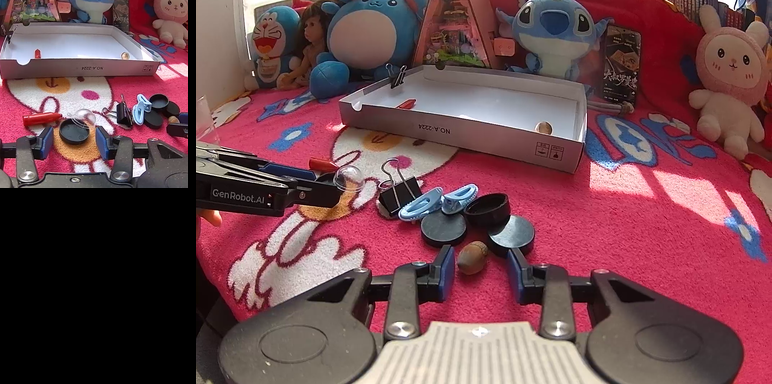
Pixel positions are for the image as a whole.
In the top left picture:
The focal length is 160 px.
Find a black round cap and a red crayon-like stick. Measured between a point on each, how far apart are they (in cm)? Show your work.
Black round cap: pixel (74, 134), depth ~ 17.3 cm
Red crayon-like stick: pixel (42, 118), depth ~ 17.9 cm
Difference across the image ~ 4.0 cm
Depth difference = 17.9 - 17.3 = 0.6 cm
Straight-line distance = sqrt(difference across the image**2 + depth difference**2) = sqrt(4.0**2 + 0.6**2) = 4.0 cm
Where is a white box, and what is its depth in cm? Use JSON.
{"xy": [76, 68], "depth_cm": 25.6}
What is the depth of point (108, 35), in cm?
47.2
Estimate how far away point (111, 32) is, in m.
0.468
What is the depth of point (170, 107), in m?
0.224
